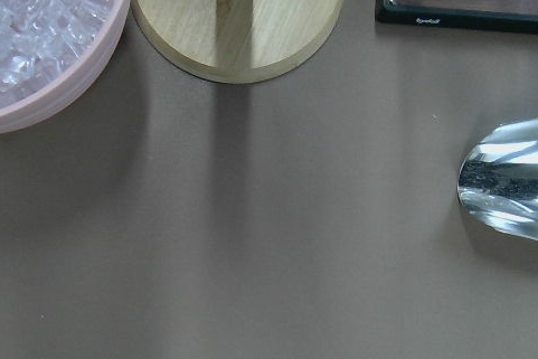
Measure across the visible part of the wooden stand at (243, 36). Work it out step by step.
Actual span ≈ 12.3 cm
Opposite edges: (147, 36), (328, 36)
Span in pixels = 328 - 147 = 181 px
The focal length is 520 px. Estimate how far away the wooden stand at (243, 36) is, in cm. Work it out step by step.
Depth = focal length · actual span / span in pixels = 520 · 12.3 / 181 = 35.3 cm
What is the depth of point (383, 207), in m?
0.349
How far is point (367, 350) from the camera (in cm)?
34.3
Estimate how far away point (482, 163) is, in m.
0.339
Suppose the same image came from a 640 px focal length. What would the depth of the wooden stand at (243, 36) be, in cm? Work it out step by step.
Depth = focal length · actual span / span in pixels = 640 · 12.3 / 181 = 43.5 cm
